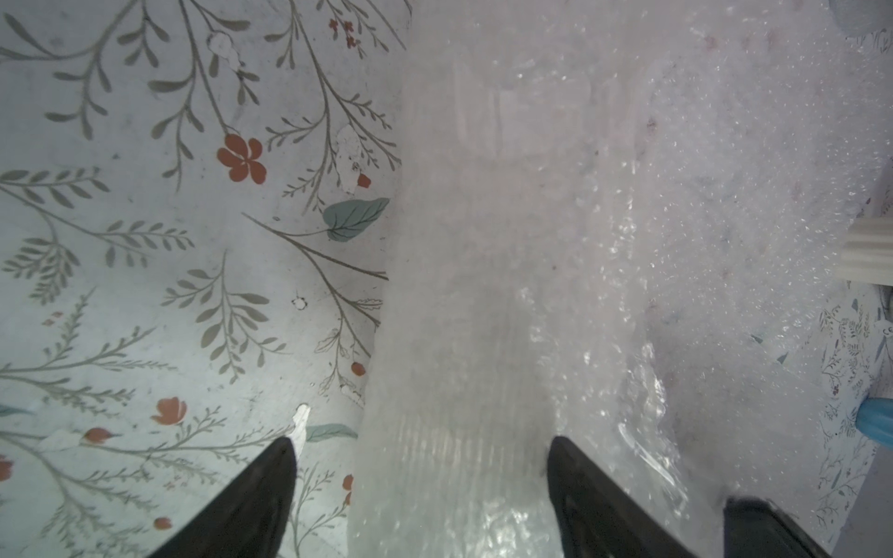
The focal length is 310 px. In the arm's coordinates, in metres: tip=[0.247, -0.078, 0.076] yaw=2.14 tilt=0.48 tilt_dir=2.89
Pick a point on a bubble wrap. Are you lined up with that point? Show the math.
Bubble wrap: at (643, 154)
Spot straight below the gripper: (377, 362)
Error right in the image ≈ 0.174 m
Error up in the image ≈ 0.107 m
Image right, in the arm's axes = (cos(yaw), sin(yaw)) = (cos(2.14), sin(2.14)) = (-0.539, 0.842)
Image up, in the arm's axes = (-sin(yaw), cos(yaw)) = (-0.842, -0.539)
Move = error right × image right + error up × image up = 0.174 × (-0.539, 0.842) + 0.107 × (-0.842, -0.539) = (-0.184, 0.089) m
Target = tip + move = (0.247, -0.078) + (-0.184, 0.089) = (0.063, 0.011) m
Length of the move = √((-0.184)² + 0.089²) = 0.204 m
Lined up (within 0.02 m)? 0.204 ≥ 0.02, so no
